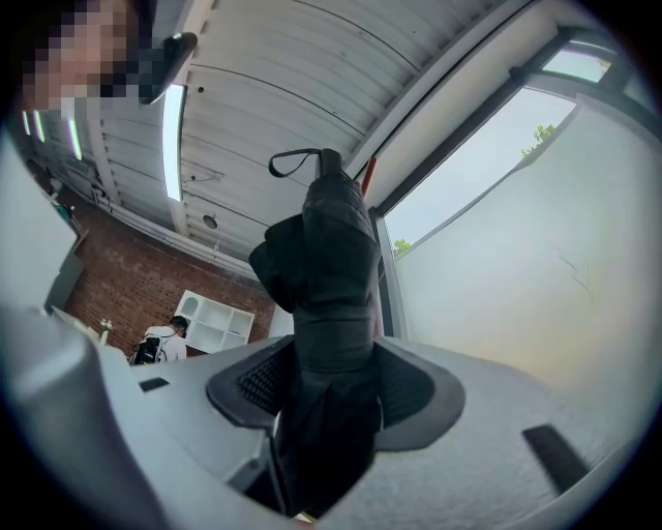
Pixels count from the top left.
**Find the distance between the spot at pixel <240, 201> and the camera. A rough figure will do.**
1.68 metres from the camera.

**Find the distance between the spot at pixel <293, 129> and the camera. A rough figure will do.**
1.09 metres from the camera.

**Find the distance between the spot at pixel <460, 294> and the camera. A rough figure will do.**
0.58 metres from the camera.

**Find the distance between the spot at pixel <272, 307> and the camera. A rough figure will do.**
2.43 metres from the camera.

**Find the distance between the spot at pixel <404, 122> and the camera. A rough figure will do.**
0.81 metres from the camera.

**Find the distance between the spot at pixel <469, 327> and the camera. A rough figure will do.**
0.50 metres from the camera.

